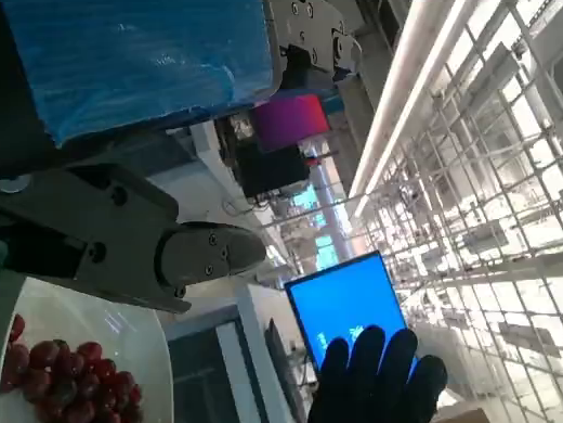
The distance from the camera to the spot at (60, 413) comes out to 0.29 meters.
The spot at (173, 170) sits 1.85 meters from the camera.
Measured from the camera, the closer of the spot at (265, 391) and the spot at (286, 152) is the spot at (265, 391).
